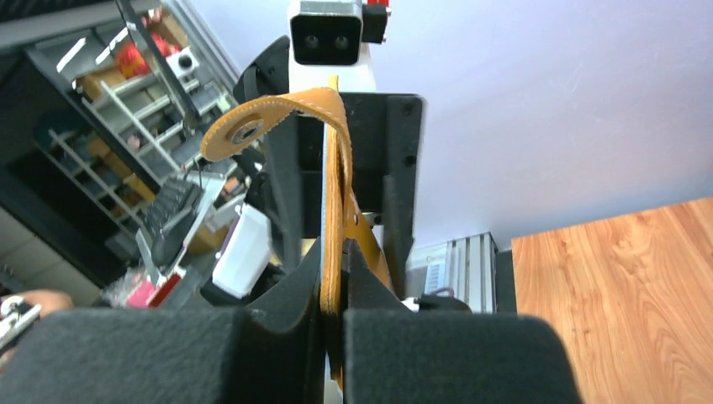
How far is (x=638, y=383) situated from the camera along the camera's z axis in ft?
1.350

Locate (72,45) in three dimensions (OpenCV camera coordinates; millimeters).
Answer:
(-2882, -1582, 3682)

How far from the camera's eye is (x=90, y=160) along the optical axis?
12.750 feet

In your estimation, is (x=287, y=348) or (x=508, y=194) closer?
(x=287, y=348)

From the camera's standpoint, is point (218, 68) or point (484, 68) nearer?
point (484, 68)

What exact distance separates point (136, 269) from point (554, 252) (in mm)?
3773

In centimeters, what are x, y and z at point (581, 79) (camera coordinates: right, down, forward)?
(33.9, -17.8, 53.2)

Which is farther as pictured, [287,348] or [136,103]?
[136,103]

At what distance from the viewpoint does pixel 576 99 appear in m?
0.550

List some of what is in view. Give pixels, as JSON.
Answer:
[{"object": "leather", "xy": [333, 210]}]

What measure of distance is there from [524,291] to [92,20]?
4833mm

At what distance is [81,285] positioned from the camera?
353.5 centimetres

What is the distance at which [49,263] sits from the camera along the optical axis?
3418mm

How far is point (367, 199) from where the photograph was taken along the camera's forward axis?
0.769 ft

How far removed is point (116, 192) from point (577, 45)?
463.2cm

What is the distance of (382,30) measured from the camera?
22.3cm

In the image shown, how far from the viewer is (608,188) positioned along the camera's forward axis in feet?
2.007
